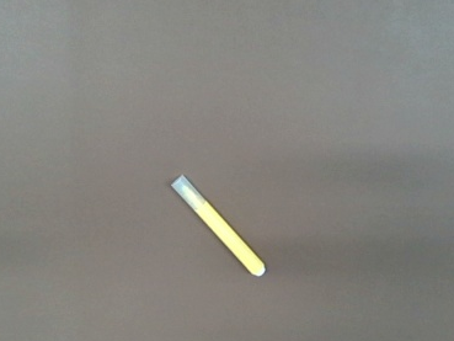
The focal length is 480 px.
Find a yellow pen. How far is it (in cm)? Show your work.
Location: (219, 228)
Endpoints: (176, 179), (262, 273)
Size in the image = sqrt((262 - 176)**2 + (273 - 179)**2) = 127 px
Physical size ~ 13.5 cm
Distance from the camera = focal length * physical size / size in the image = 480 * 13.5 / 127 = 51.0 cm
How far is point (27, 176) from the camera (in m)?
0.47
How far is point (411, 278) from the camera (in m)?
0.51
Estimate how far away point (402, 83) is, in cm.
44.8
